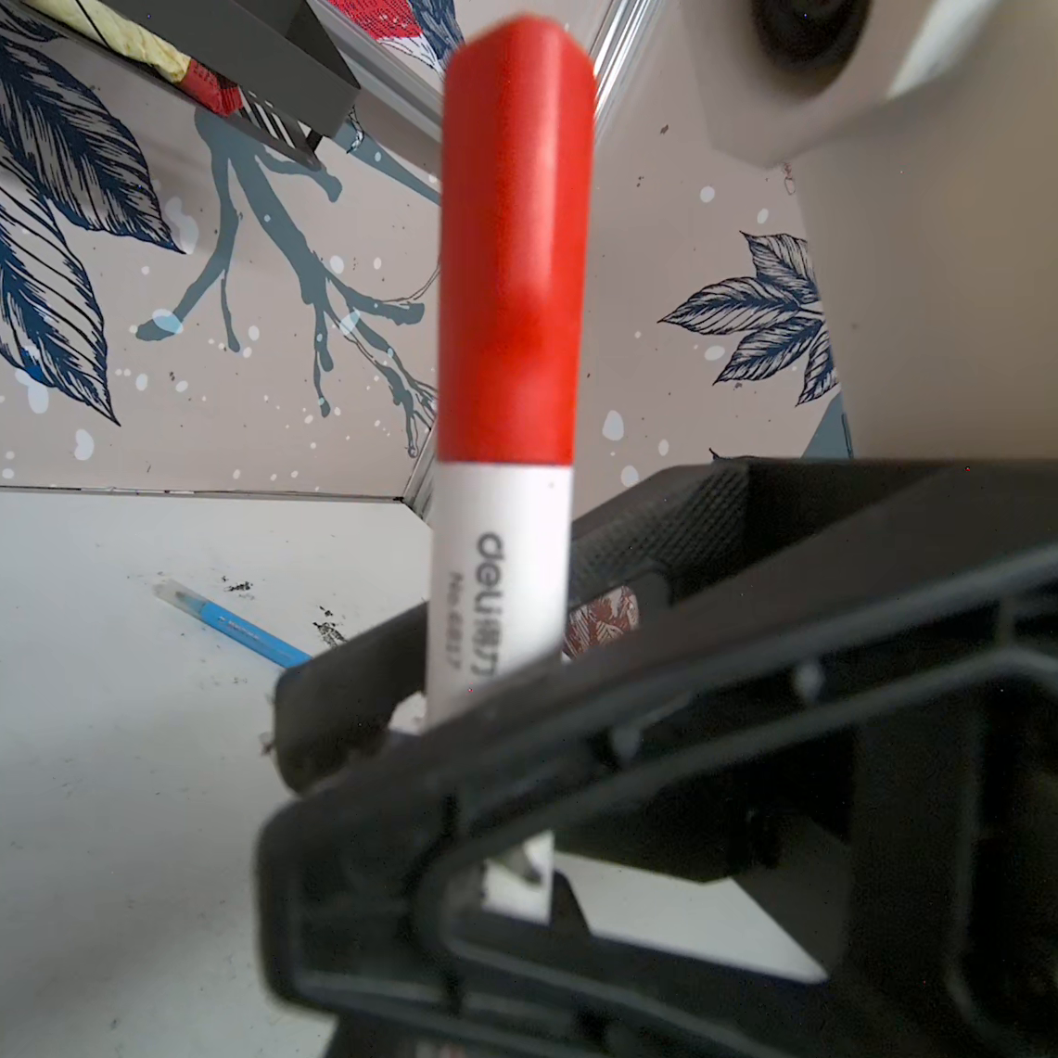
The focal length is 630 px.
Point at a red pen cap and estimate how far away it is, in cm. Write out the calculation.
Location: (520, 86)
Edge pixels: (441, 236), (585, 242)
Apparent size = √((585 − 441)² + (242 − 236)²) = 144 px
Physical size ≈ 1.4 cm
Distance = focal length × physical size ÷ apparent size = 630 × 1.4 ÷ 144 = 6.1 cm
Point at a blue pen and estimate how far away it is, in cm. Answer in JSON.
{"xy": [174, 592], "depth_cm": 50.1}
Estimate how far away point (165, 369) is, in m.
0.61
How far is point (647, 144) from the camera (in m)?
0.72
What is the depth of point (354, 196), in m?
0.65
